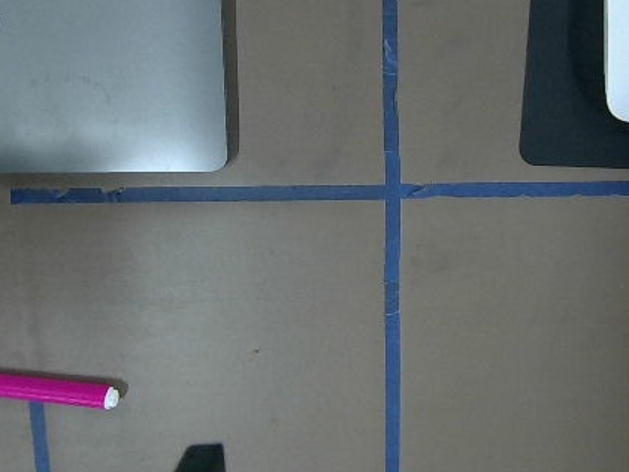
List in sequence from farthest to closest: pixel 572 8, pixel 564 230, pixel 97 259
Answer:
pixel 97 259
pixel 564 230
pixel 572 8

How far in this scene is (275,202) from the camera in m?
0.462

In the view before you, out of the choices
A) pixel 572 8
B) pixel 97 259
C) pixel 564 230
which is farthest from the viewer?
pixel 97 259

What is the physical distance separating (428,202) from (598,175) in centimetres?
11.5

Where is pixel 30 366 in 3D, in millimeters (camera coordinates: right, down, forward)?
(-194, 89, 502)

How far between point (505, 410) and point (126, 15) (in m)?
0.365

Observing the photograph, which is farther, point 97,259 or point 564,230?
point 97,259

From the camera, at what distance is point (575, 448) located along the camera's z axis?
1.595 feet

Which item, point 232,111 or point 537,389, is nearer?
point 232,111

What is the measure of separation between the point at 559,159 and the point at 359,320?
0.568ft

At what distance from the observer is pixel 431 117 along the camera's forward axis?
17.35 inches

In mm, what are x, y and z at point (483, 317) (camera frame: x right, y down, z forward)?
(116, 56, 469)

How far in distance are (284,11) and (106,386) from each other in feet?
0.921

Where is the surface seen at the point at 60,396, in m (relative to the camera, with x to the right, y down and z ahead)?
(-0.170, 0.108, 0.493)

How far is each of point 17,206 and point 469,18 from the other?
1.049 ft

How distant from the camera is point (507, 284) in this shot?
463mm

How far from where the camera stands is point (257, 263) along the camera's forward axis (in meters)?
0.473

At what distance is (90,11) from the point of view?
0.439 m

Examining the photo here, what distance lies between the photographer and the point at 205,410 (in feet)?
1.641

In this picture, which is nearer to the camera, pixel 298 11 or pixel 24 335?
pixel 298 11

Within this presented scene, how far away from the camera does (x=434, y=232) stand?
1.503ft

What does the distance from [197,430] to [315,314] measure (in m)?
0.120

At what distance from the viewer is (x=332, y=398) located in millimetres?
491
